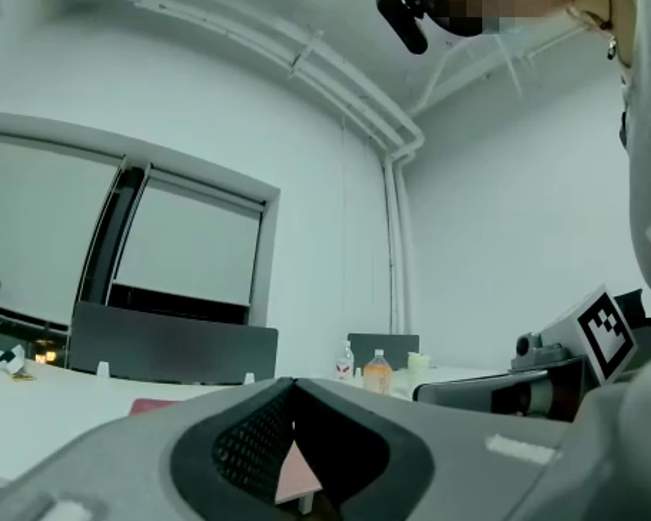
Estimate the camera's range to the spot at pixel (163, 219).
The camera is 88.2 centimeters from the spot at pixel (163, 219).
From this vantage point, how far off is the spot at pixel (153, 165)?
Depth: 85.9 centimeters.
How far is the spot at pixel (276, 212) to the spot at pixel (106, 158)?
It's about 94.5 centimeters.
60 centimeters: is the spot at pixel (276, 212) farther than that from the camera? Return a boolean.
true
